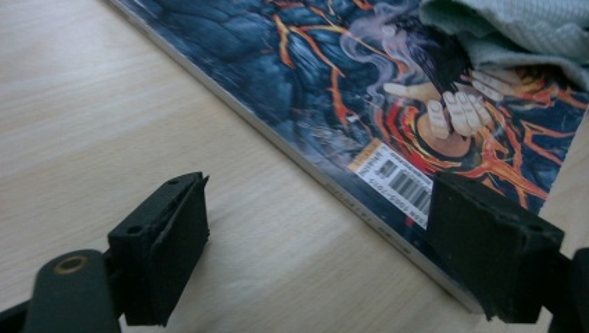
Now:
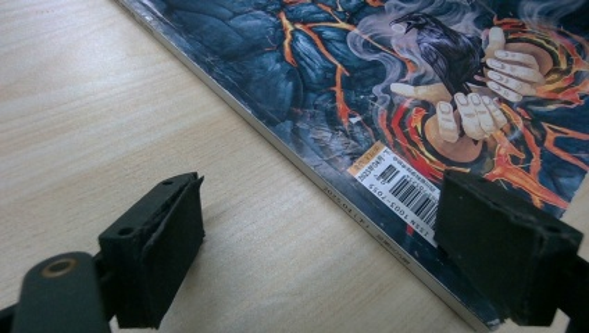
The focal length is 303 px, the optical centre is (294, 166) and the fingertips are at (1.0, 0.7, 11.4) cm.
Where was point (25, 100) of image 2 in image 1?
[0, 87]
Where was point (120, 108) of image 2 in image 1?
[96, 98]
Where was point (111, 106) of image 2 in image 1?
[87, 96]
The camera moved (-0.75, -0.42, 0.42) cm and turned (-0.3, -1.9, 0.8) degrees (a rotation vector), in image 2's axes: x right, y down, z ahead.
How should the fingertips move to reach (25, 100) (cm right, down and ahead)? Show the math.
Same point in image 1: (0, 87)
Lens distortion: small
Without the rotation = (0, 87) rotated by (0.3, 1.9, -0.8) degrees = (18, 92)
Disparity in y = 92 − 100 = -8 px, too small to triangulate
Depth by eye ≈ 12.3 cm
Right of the camera ≈ -11.1 cm
Down from the camera ≈ -2.7 cm
From the fingertips = (right, down, depth) − fingertips = (-11.1, -2.7, 12.3) − (1.0, 0.7, 11.4) = (-12.1, -3.4, 0.9) cm
Between the fingers? no
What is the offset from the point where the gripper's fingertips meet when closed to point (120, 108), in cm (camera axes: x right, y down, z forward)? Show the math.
Same point in image 1: (96, 98)
Lens distortion: small
Without the rotation = (96, 98) rotated by (0.3, 1.9, -0.8) degrees = (109, 100)
Disparity in x = 109 − 120 = -11 px
Pixels from centre = 109 − 294 = -185 px
Depth = (focal length × move right − pixels from centre × move ahead) / disparity = (303 × (-0.75) − (-185) × 0.42) / (-11) = (-227.25 − (-77.7)) / (-11) = -149.55 / (-11) = 13.6 cm
Right of the camera = (x − centre x) × depth / focal length = (120 − 294) × 13.6 / 303 = -7.8 cm
Down from the camera = (y − centre y) × depth / focal length = (108 − 166) × 13.6 / 303 = -2.6 cm
From the fingertips = (right, down, depth) − fingertips = (-7.8, -2.6, 13.6) − (1.0, 0.7, 11.4) = (-8.8, -3.3, 2.2) cm
Between the fingers? no
